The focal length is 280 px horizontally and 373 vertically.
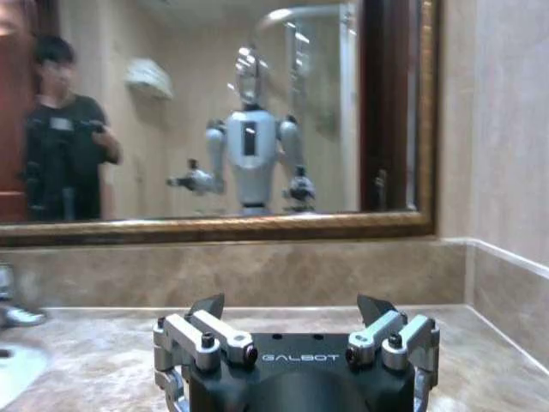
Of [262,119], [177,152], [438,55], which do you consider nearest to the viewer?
[438,55]

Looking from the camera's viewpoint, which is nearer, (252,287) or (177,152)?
(252,287)

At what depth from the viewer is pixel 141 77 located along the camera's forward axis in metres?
2.473

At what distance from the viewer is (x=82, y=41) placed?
2.144 meters

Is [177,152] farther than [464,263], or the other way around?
[177,152]

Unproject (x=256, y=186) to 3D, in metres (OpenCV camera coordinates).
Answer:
(-0.110, -0.098, 1.467)

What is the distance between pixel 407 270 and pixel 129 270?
0.707m

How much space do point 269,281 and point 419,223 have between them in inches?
14.71

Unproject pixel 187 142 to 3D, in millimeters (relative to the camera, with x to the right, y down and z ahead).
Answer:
(-927, -539, 2890)

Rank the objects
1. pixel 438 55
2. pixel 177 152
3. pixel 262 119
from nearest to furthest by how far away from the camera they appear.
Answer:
1. pixel 438 55
2. pixel 262 119
3. pixel 177 152

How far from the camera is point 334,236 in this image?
2.237 feet

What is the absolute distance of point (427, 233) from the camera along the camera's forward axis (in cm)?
65.9

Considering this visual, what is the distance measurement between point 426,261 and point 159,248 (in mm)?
664

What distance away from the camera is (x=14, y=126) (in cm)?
204.3

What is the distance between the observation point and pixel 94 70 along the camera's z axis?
2.139 m

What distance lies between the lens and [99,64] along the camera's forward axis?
2.145 meters

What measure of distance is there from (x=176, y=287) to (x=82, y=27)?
7.367ft

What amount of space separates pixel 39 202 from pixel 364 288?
1.756 m

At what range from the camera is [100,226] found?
2.401 feet

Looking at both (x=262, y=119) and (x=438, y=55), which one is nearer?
(x=438, y=55)

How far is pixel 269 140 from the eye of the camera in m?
1.474

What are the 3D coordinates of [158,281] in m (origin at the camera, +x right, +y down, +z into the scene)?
(-0.311, 0.138, 0.731)

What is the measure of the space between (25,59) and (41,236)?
1954 millimetres
